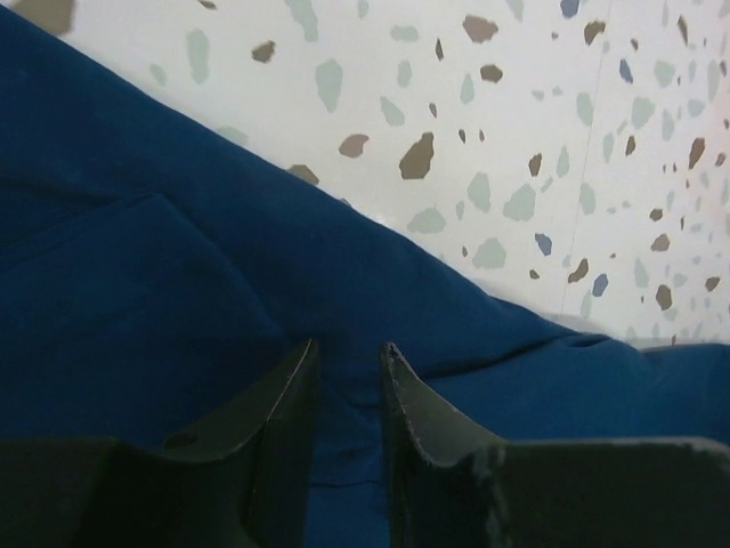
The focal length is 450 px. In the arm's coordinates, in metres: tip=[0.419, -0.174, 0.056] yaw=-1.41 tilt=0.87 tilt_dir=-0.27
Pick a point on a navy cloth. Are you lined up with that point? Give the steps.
Navy cloth: pixel (168, 262)
Where the gripper would land, going straight down: (321, 337)
Error right in the image ~ -0.052 m
Error up in the image ~ 0.030 m
Image right, in the arm's axes = (cos(yaw), sin(yaw)) = (cos(-1.41), sin(-1.41)) = (0.160, -0.987)
Image up, in the arm's axes = (-sin(yaw), cos(yaw)) = (0.987, 0.160)
Move = error right * image right + error up * image up = -0.052 * (0.160, -0.987) + 0.030 * (0.987, 0.160) = (0.021, 0.056) m
Target = tip + move = (0.419, -0.174) + (0.021, 0.056) = (0.440, -0.118) m
Distance to move = sqrt(0.021**2 + 0.056**2) = 0.060 m
Lined up (within 0.02 m)? 0.060 >= 0.02, so no
